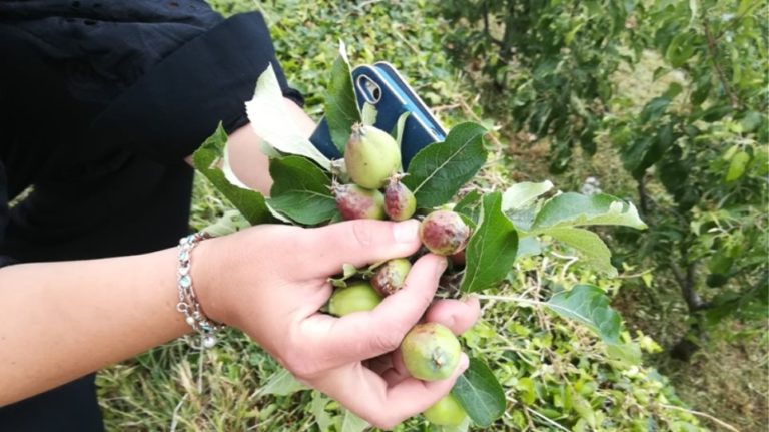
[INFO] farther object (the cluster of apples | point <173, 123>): point <173, 123>
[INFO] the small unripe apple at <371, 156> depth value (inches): 23.3
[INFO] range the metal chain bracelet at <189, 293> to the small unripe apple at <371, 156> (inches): 5.8
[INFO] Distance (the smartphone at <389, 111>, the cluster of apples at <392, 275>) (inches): 4.7
